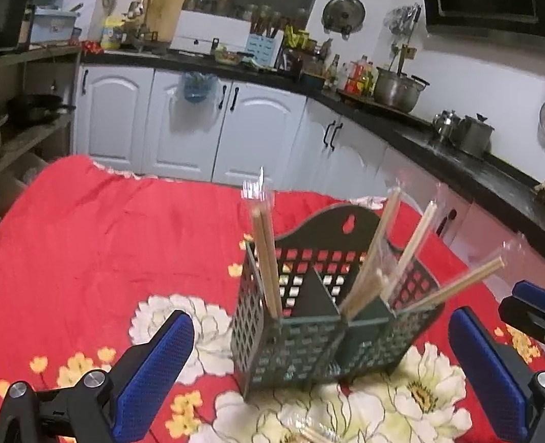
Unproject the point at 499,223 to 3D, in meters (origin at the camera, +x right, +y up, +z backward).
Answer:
(0.446, -0.001, -0.505)

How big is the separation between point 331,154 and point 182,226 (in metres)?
0.967

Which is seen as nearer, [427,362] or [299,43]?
[427,362]

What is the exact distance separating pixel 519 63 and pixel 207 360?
4.834 ft

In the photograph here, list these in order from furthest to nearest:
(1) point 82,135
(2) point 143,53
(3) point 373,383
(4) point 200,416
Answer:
(2) point 143,53
(1) point 82,135
(3) point 373,383
(4) point 200,416

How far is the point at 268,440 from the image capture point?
0.213m

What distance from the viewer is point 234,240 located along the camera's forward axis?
1.461 feet

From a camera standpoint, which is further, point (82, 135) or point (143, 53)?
point (143, 53)

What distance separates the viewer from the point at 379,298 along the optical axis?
0.833ft

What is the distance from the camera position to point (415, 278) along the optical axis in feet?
0.959

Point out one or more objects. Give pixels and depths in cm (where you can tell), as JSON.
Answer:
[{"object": "kitchen counter", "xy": [496, 165]}, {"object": "dark slotted basket", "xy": [317, 343], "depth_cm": 23.3}, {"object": "red flowered cloth", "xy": [78, 262], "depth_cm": 32.7}]

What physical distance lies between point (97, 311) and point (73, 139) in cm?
157.1

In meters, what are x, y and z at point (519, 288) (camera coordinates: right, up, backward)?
(0.182, -0.050, -0.177)

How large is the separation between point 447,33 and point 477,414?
5.875ft

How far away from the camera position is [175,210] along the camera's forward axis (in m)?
0.483

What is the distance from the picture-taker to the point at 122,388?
0.228 feet

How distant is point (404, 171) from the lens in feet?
2.693

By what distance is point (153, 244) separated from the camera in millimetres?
397
